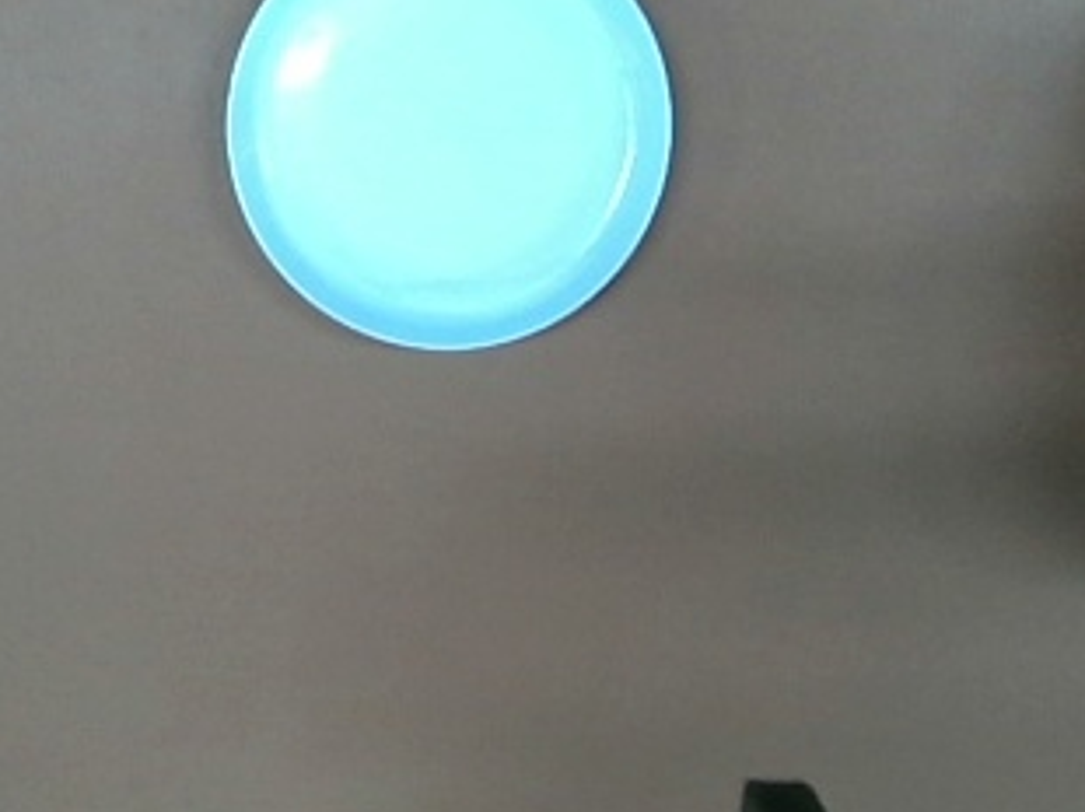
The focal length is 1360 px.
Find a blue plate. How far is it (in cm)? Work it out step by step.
Pixel: (449, 103)
Endpoints: (229, 126), (670, 126)
Span in pixels = 670 - 229 = 441 px
Physical span ~ 18.5 cm
Distance = focal length * physical span / span in pixels = 1360 * 18.5 / 441 = 57.1 cm
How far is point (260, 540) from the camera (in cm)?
61.4
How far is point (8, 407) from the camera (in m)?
0.606
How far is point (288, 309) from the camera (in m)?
0.598
